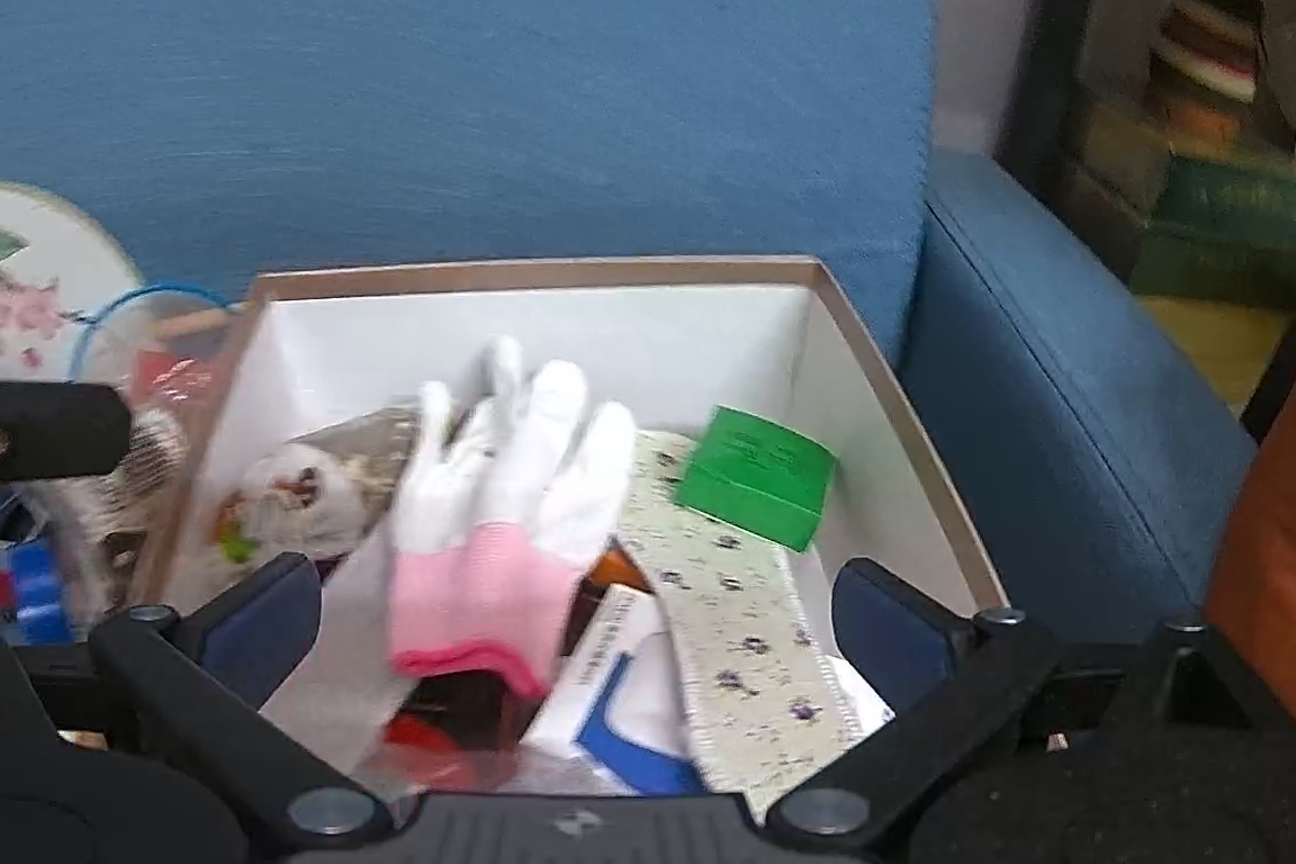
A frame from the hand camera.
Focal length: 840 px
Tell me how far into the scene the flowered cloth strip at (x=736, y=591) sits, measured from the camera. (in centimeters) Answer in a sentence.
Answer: From the viewpoint of this photo, the flowered cloth strip at (x=736, y=591) is 29.6 centimeters away.
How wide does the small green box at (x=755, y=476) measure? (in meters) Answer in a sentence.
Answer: A gripper closing on the small green box at (x=755, y=476) needs an opening of about 0.059 meters.
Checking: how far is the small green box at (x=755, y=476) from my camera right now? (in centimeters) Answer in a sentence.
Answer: In camera coordinates, the small green box at (x=755, y=476) has a depth of 33.3 centimeters.
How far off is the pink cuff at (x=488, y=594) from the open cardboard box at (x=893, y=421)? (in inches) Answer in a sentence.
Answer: A string stretched from the open cardboard box at (x=893, y=421) to the pink cuff at (x=488, y=594) would measure 6.4 inches.
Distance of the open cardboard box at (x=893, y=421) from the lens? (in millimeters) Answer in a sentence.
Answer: Measured from the camera, the open cardboard box at (x=893, y=421) is 307 millimeters away.
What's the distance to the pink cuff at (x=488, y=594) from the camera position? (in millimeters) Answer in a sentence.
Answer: In camera coordinates, the pink cuff at (x=488, y=594) has a depth of 272 millimeters.
